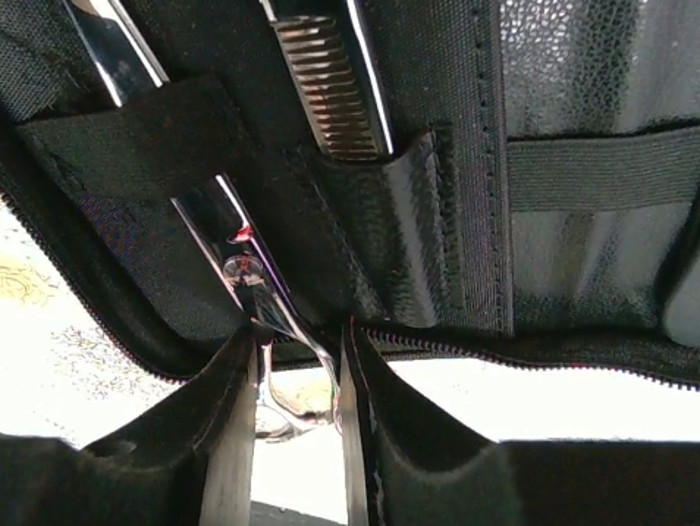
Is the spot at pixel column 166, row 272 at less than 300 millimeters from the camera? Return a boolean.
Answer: true
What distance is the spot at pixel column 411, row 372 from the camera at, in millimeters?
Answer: 176 millimeters
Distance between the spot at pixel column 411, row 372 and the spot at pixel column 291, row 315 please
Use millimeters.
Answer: 57 millimeters
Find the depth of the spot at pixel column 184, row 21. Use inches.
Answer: 3.3 inches
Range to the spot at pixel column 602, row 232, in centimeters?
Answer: 11.8 centimeters
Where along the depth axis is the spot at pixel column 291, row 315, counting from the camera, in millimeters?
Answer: 134 millimeters
